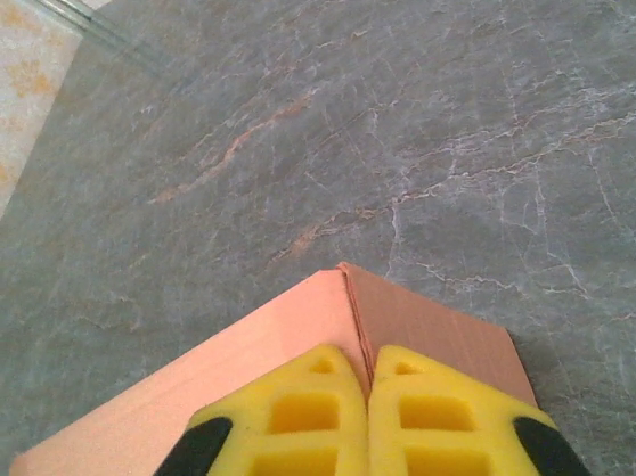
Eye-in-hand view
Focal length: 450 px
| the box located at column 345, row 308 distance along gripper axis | 5 millimetres |
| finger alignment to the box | 5 millimetres to the left, then 11 millimetres up |
